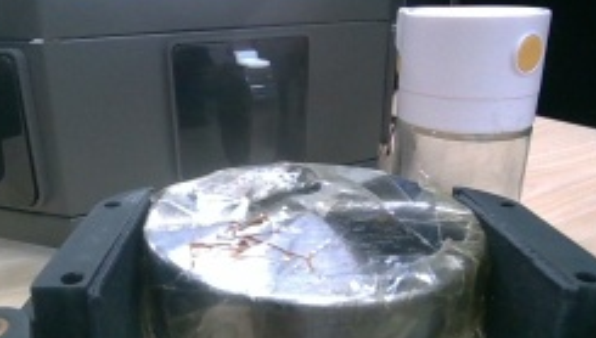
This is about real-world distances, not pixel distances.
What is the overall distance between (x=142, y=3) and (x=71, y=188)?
0.283 feet

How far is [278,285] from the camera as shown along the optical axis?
0.223 ft

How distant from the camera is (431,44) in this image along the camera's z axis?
0.188m

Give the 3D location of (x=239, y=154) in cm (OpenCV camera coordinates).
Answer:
(-3.1, -0.7, 27.3)

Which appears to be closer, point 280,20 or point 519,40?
point 519,40

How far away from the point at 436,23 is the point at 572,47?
137.0cm

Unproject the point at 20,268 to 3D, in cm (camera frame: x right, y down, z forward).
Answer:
(-14.9, 5.4, 27.0)

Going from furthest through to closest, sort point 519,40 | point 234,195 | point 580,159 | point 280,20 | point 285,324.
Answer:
point 580,159, point 280,20, point 519,40, point 234,195, point 285,324

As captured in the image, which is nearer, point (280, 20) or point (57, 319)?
point (57, 319)

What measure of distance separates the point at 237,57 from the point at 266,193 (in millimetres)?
172

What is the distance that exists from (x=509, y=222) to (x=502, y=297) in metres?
0.013

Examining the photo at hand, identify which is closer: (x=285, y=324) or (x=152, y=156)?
(x=285, y=324)

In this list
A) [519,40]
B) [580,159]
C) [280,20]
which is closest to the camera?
[519,40]

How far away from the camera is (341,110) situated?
30.1 centimetres

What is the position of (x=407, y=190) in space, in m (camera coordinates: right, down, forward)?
(0.020, 0.004, 0.102)

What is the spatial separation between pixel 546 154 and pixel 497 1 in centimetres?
123.5

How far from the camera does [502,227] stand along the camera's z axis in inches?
3.44

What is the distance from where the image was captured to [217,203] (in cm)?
9.4

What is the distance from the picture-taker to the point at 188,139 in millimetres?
257

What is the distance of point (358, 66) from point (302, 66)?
0.121 feet

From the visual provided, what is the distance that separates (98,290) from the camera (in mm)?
67

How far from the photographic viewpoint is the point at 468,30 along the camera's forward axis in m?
0.181

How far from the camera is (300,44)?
10.86 inches
